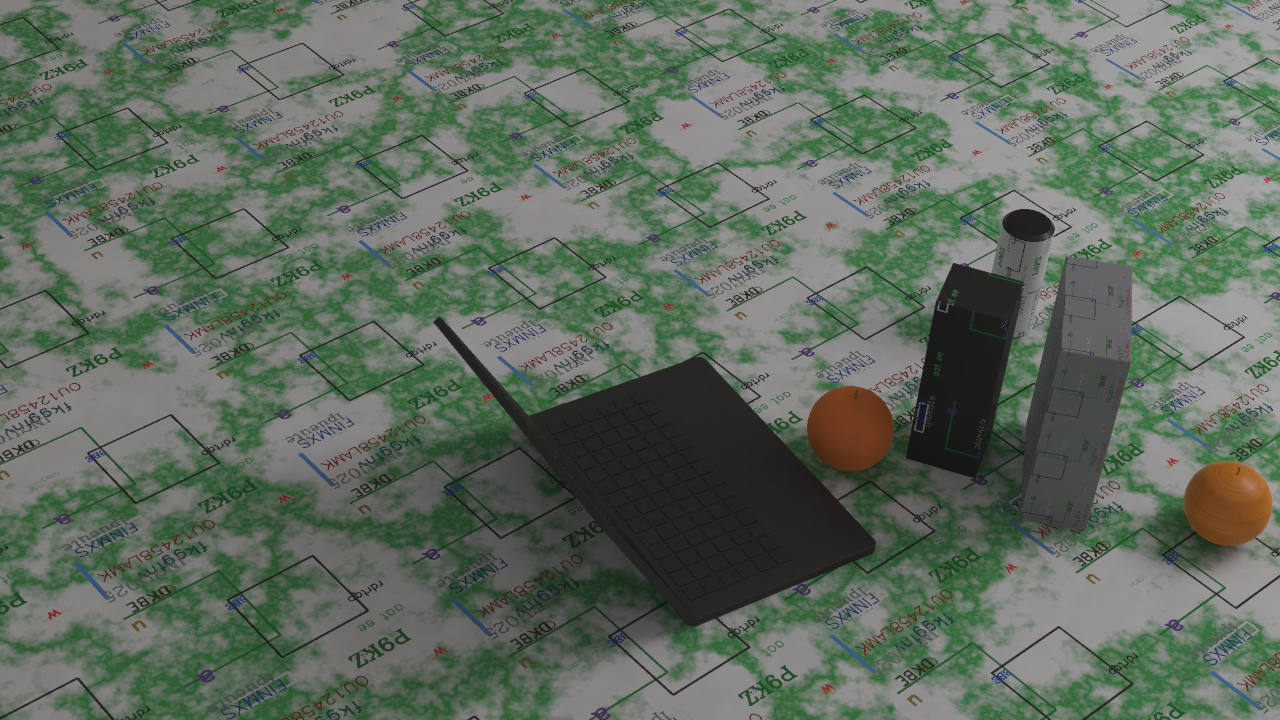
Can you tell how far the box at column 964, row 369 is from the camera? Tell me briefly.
Looks like 2.04 m.
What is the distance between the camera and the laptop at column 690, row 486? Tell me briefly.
The camera is 2.07 m from the laptop at column 690, row 486.
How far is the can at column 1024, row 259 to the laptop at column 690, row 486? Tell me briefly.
It comes to 0.43 m.
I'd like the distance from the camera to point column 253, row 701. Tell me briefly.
It's roughly 1.85 m from the lens.
